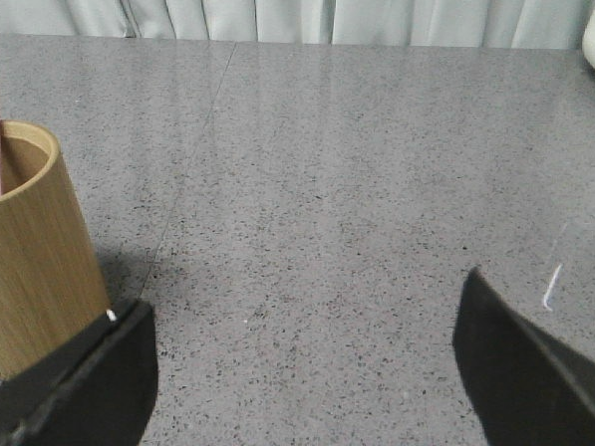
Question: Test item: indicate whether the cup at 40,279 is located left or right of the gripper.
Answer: left

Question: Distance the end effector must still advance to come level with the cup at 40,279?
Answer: 12.2 centimeters

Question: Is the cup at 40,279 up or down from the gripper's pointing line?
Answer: down

